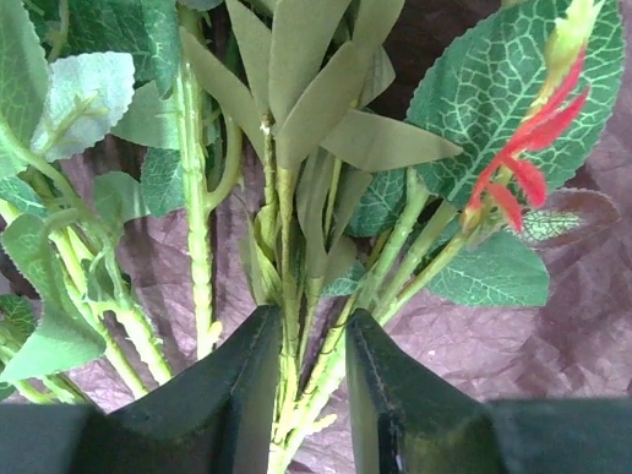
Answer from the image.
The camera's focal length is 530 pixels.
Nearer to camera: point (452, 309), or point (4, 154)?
That would be point (4, 154).

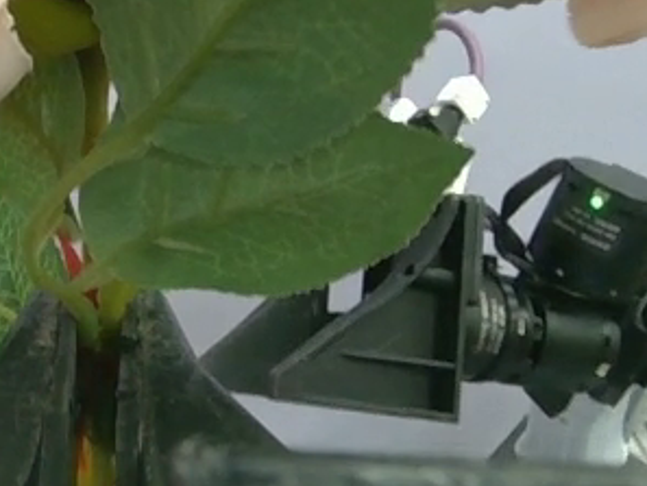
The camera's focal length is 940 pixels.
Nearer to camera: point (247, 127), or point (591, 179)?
That would be point (247, 127).

